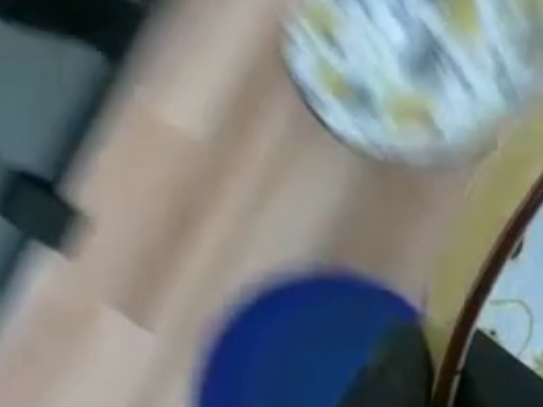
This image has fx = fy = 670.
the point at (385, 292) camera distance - 284 millimetres.
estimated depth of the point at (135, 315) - 363 millimetres.
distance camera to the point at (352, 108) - 338 millimetres.
